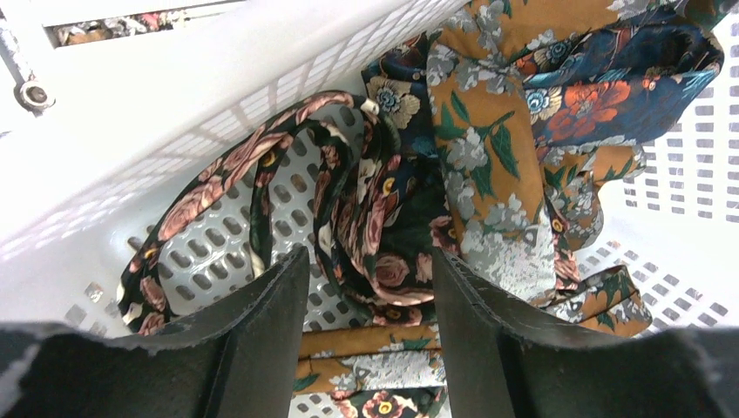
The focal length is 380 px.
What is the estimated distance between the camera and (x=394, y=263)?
6.29 inches

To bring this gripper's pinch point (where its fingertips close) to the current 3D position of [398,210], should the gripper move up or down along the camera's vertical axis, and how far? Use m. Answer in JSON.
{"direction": "up", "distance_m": 0.019}

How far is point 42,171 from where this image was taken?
0.218 feet

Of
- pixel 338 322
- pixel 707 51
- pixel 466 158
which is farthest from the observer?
pixel 338 322

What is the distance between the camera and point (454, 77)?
13.5 centimetres

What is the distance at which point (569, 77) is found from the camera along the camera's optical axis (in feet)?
0.52

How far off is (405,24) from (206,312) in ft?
0.35

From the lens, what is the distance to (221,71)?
72mm

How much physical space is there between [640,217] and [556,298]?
126 mm

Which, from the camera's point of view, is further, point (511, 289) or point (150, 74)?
point (511, 289)

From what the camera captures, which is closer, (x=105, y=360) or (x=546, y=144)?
(x=105, y=360)

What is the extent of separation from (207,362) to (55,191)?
45 mm

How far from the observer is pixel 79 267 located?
146 millimetres

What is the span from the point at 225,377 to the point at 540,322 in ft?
0.20

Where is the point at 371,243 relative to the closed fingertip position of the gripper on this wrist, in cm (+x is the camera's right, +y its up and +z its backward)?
(0.1, 0.7, 1.3)

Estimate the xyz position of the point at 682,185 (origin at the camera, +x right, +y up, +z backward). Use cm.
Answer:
(19.2, 1.6, -23.3)

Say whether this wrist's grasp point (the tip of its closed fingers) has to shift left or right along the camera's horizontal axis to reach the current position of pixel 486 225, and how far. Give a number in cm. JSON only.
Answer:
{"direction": "right", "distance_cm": 4.1}

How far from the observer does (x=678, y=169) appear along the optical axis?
0.23 metres

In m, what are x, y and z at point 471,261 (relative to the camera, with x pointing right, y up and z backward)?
(0.035, -0.019, -0.139)

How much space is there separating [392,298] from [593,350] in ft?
0.34

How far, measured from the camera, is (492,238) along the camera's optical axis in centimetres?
13.5

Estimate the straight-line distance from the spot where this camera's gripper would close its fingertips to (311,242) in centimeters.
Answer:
6.5

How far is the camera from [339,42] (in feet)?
0.28

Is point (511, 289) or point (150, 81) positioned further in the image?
point (511, 289)

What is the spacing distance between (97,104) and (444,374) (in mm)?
181

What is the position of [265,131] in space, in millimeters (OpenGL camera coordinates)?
(-40, 28, -135)

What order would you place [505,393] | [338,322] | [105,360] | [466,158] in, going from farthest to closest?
[338,322] → [466,158] → [505,393] → [105,360]
